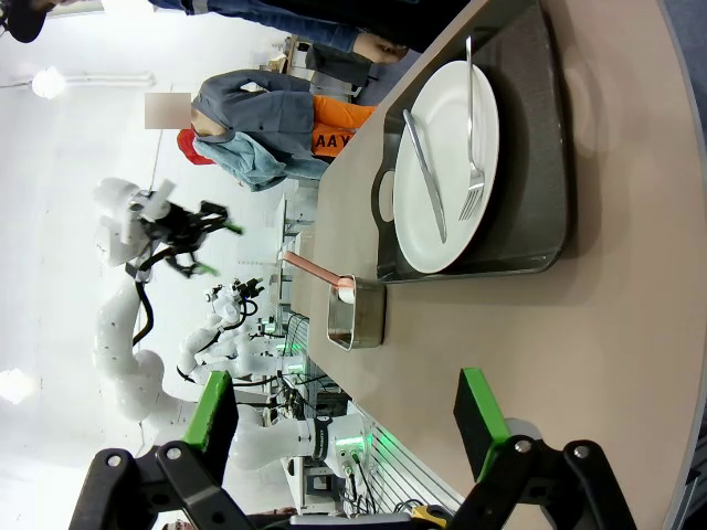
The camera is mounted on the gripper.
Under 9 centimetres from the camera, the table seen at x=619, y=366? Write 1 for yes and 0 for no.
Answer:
0
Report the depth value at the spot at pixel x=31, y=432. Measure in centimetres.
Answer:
approximately 344.2 centimetres
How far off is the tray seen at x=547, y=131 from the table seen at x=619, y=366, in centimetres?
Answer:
approximately 20.2 centimetres
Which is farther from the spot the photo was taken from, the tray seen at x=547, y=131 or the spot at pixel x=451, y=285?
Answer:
the spot at pixel x=451, y=285
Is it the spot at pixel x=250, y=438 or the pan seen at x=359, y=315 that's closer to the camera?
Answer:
the pan seen at x=359, y=315
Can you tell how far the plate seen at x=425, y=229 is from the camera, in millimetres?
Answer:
approximately 504 millimetres
